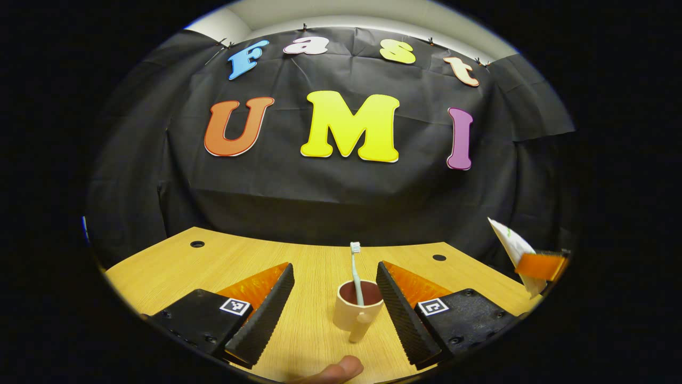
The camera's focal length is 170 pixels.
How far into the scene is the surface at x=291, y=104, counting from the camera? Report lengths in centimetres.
51.6 cm from the camera.
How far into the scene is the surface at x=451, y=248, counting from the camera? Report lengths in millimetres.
That's 532 mm.
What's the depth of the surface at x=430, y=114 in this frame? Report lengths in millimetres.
529 mm from the camera.
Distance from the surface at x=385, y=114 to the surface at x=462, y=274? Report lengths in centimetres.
Around 64.4 cm, point to point.
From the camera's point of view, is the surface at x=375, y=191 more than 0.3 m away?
yes
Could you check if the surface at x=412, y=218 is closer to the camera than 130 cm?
yes
